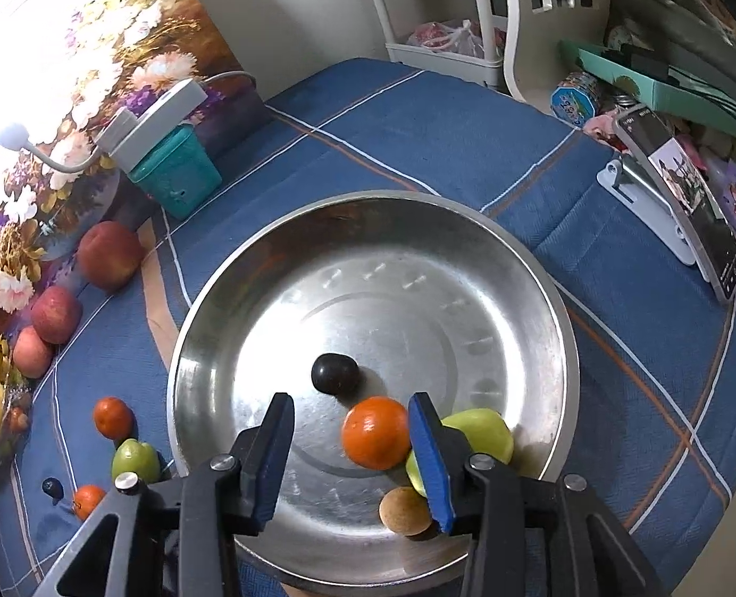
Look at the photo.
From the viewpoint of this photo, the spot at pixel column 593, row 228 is one hundred ninety-six millimetres away.
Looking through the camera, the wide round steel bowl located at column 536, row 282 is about one hundred fifty-four millimetres away.
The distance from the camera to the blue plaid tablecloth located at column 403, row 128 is two hundred ninety-five millimetres.
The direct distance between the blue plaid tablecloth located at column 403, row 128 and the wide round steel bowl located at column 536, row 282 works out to two hundred twenty-one millimetres.
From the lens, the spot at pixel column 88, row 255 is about two hundred forty-seven millimetres away.
